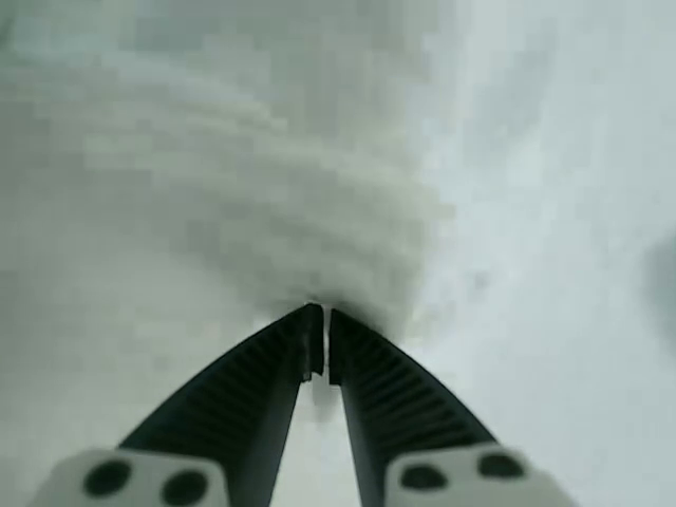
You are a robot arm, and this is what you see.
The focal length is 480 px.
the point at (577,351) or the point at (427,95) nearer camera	The point at (427,95)
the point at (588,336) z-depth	153 millimetres
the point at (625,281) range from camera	145 millimetres
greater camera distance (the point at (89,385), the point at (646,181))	The point at (89,385)
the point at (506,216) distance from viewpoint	138 millimetres
